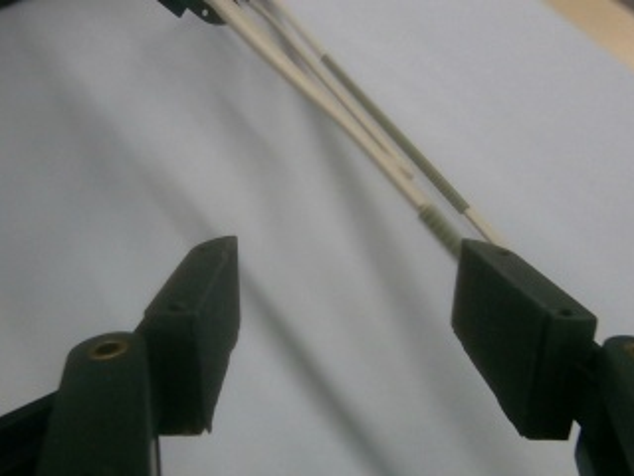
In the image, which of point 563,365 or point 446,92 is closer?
point 563,365

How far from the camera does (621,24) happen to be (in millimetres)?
415

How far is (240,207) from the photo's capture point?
0.27 meters

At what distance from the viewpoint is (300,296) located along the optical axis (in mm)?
252

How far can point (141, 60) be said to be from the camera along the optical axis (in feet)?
1.05

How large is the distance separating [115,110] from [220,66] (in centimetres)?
8.3

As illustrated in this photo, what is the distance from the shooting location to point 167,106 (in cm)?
30.4

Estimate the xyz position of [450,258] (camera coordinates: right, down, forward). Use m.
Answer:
(0.083, 0.013, 0.270)

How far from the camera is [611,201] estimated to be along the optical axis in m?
0.30

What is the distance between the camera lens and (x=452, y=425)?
22.9 cm

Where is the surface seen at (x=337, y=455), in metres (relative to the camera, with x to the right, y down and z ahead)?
(0.011, 0.110, 0.218)

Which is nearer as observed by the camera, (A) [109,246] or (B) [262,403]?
(B) [262,403]

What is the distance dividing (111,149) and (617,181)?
1.150 ft

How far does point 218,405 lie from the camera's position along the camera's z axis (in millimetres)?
225

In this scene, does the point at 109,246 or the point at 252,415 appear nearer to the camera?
the point at 252,415

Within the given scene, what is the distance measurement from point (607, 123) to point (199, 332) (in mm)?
367

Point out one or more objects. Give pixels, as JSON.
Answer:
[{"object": "hanger", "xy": [335, 94]}]

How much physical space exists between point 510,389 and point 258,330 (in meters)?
0.18
